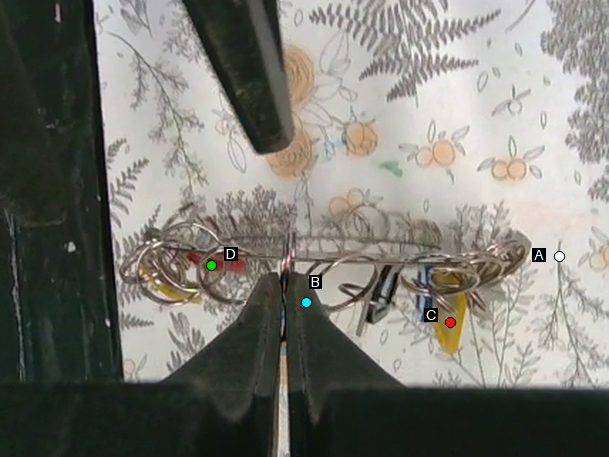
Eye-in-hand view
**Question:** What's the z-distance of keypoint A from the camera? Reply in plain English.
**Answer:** It's roughly 27.6cm from the lens.

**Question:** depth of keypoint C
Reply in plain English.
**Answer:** Estimated at 28.5cm.

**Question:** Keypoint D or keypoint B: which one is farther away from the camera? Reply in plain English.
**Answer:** Keypoint D is deeper.

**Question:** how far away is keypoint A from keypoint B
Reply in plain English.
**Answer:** Best guess: 19.9cm.

